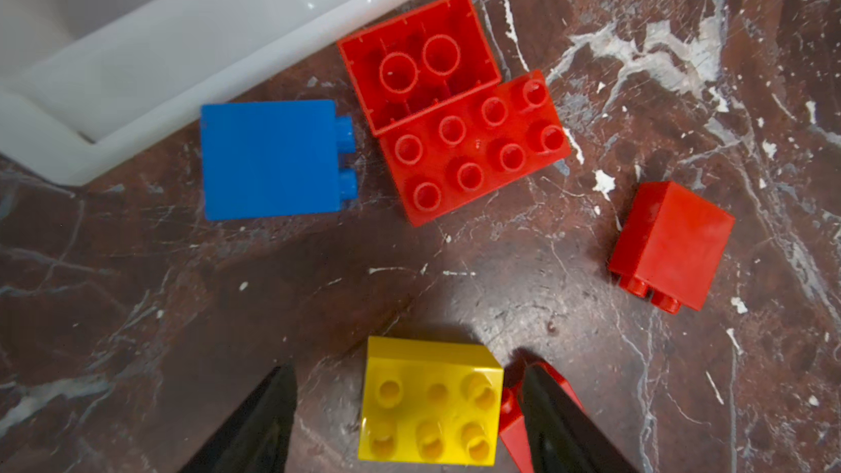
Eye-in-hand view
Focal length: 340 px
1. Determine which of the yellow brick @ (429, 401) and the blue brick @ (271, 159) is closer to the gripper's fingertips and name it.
the yellow brick
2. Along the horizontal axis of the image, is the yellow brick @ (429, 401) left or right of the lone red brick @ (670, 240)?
left
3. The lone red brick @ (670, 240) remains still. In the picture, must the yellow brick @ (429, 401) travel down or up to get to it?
up
